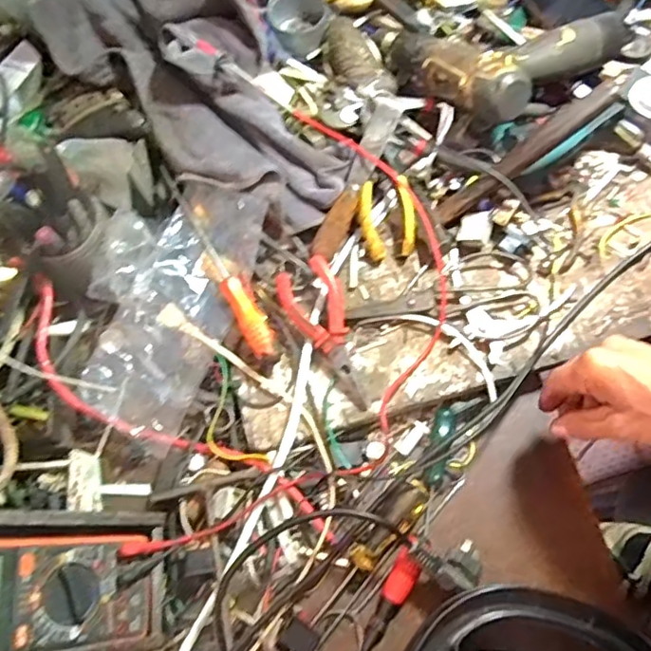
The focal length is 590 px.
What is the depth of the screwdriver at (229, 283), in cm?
57.4
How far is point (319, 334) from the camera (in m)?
0.533
